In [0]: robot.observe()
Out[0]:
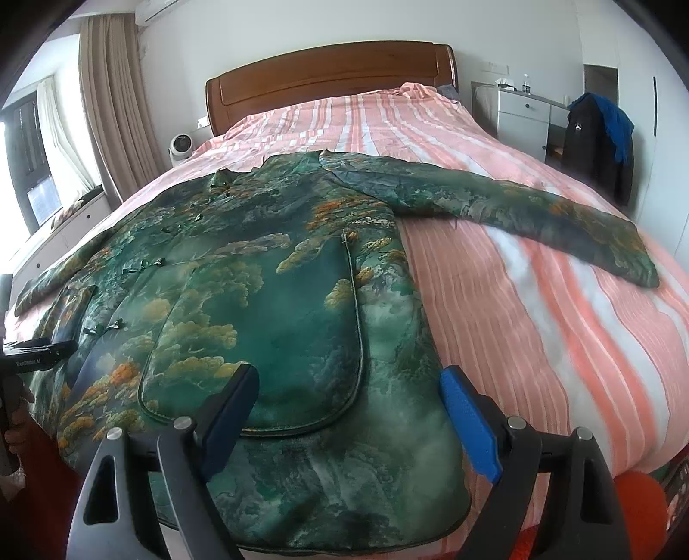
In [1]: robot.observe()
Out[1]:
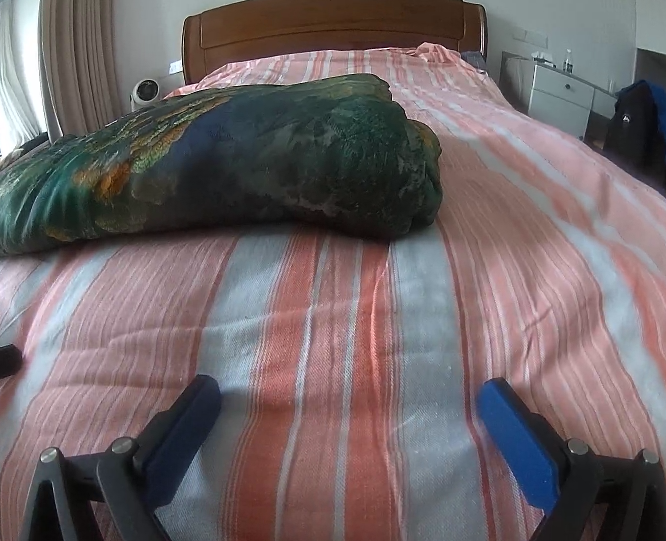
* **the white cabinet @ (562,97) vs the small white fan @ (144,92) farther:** The small white fan
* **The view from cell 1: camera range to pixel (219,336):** 104 mm
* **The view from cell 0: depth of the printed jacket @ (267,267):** 182 mm
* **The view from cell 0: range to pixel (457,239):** 233 mm
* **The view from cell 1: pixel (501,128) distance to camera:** 412 mm
